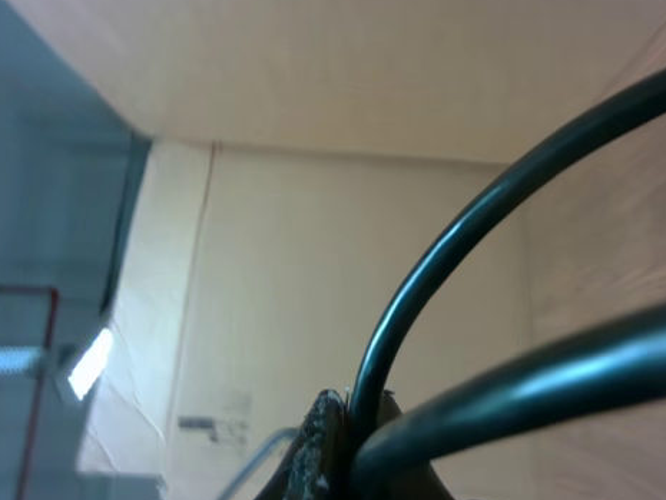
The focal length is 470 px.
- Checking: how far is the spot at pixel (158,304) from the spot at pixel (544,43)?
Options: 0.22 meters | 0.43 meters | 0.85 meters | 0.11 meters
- 0.85 meters
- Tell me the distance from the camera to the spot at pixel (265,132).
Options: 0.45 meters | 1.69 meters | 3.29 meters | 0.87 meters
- 0.87 meters
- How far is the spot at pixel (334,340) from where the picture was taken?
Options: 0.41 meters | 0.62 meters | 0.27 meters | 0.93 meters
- 0.93 meters
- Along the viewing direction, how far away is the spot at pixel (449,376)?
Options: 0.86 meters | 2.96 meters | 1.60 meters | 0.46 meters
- 0.86 meters
